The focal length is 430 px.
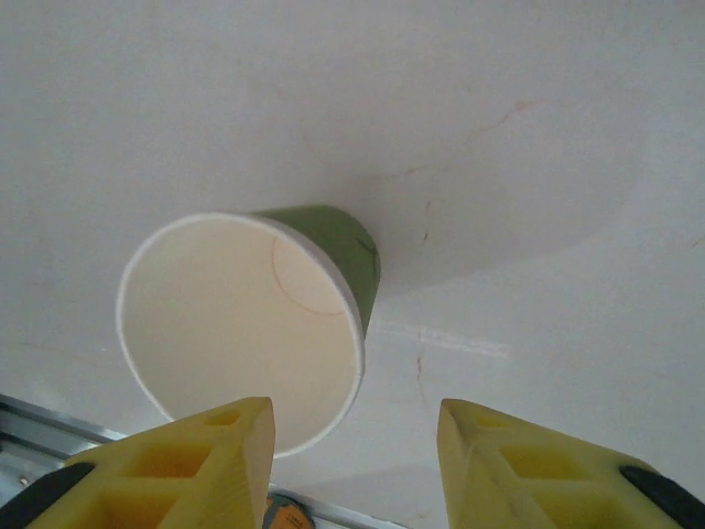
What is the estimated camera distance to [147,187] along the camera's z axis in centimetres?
26.0

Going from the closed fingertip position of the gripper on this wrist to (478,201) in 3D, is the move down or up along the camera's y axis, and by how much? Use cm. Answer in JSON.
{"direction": "up", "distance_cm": 6.5}

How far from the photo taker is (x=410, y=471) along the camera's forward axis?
267 millimetres

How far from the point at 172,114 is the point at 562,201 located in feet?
0.698

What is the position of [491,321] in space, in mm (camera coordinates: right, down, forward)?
(75, 30, 230)

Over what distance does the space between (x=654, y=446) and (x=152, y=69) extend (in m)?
0.340

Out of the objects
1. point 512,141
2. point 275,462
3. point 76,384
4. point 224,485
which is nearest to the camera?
point 224,485

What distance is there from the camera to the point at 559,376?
22.9cm

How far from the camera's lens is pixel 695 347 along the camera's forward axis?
8.20 inches

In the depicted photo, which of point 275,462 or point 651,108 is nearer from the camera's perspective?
point 651,108

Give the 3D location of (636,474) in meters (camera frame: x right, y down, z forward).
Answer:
(0.042, 0.031, 0.062)

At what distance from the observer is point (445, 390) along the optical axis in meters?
0.247

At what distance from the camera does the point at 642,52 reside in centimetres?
18.3

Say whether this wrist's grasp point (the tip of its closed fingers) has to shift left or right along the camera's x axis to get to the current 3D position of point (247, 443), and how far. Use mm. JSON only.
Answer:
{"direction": "left", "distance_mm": 19}

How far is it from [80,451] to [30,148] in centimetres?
23.2

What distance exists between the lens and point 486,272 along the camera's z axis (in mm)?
224

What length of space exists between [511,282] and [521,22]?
0.398 feet

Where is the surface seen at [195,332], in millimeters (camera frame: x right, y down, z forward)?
(-63, 27, 175)

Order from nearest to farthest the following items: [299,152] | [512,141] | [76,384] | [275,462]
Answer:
1. [512,141]
2. [299,152]
3. [275,462]
4. [76,384]

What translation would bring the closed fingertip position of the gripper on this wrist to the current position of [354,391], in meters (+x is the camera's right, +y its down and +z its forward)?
(0.000, 0.006, 0.042)

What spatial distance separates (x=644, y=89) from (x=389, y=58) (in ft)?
0.373

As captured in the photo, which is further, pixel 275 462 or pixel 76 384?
pixel 76 384

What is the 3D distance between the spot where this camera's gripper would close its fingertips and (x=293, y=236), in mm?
59

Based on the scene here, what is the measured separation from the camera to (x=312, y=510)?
11.65 inches

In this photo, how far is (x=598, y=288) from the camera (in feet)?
0.696

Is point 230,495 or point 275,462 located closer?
point 230,495

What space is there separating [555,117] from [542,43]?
3.3 centimetres
